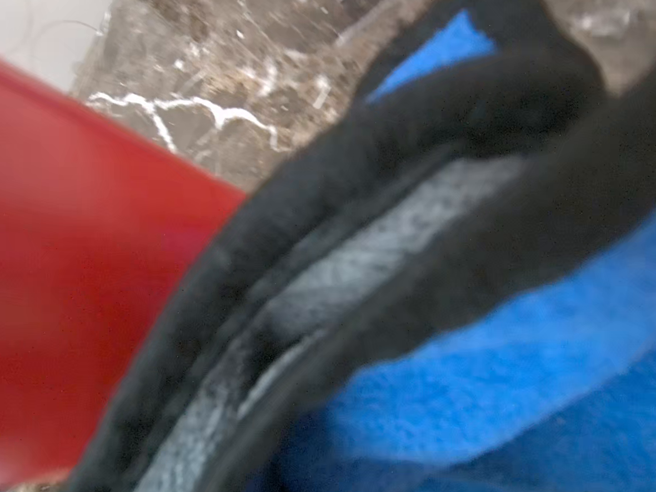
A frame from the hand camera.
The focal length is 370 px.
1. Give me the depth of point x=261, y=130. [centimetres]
21.6 centimetres.
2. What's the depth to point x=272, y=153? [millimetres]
204 millimetres.
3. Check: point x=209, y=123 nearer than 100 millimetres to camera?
No.
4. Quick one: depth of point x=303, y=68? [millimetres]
209 millimetres.
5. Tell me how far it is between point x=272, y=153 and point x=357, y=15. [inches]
3.1 inches.
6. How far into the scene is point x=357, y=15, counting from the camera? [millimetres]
195 millimetres.
